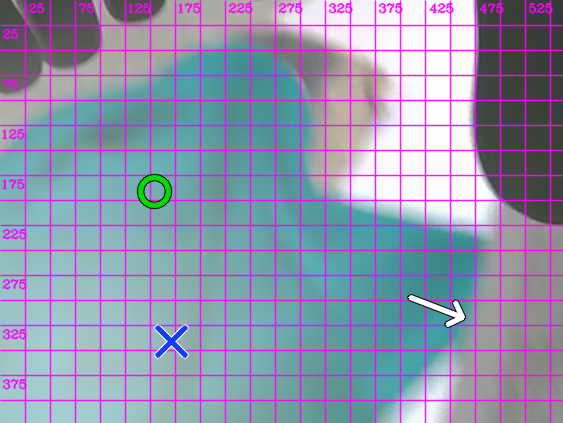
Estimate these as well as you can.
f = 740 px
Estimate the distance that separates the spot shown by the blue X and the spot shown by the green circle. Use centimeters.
7.2
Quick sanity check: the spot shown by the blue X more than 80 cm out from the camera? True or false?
false
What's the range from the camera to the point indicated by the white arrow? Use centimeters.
31.4
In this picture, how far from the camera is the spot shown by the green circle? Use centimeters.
35.7
